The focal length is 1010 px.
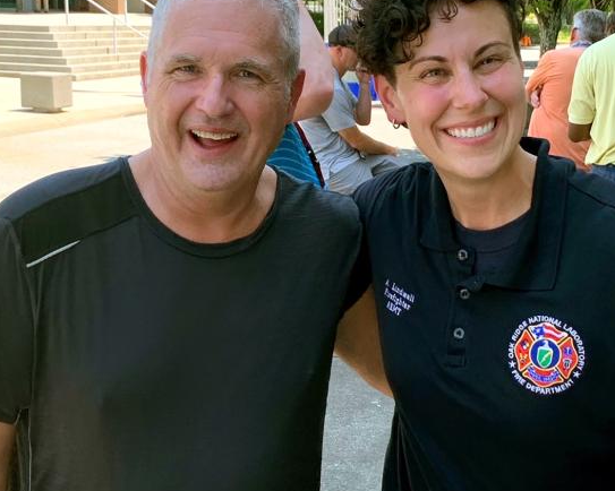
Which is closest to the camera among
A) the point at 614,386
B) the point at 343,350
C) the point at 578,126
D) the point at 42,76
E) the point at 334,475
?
the point at 614,386

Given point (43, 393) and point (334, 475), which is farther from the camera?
point (334, 475)

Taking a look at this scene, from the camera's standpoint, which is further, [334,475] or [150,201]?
[334,475]

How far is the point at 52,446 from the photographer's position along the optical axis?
5.52ft

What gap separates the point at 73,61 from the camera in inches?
955

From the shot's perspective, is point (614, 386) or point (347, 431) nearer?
point (614, 386)

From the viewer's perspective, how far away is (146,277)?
5.48ft

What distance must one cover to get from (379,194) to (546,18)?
8.65 m

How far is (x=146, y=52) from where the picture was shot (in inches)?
73.5

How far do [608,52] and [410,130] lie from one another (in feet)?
13.5

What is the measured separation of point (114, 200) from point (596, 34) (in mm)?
6135

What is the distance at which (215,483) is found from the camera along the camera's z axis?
1665mm

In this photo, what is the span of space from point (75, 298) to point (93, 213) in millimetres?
145

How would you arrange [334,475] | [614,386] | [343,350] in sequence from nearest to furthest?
[614,386]
[343,350]
[334,475]

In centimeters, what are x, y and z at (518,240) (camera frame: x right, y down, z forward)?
(34, -1, 164)

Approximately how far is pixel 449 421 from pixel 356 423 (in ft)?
10.3

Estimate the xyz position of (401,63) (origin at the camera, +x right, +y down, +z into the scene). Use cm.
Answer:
(17, -33, 184)

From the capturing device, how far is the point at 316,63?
108 inches

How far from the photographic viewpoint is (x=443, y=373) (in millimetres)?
1677

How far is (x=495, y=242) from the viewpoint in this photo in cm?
170

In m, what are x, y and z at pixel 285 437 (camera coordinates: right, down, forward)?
(-0.04, 0.32, 1.71)

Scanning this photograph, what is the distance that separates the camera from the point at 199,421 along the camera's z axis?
5.44ft

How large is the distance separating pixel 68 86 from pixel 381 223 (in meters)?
16.4
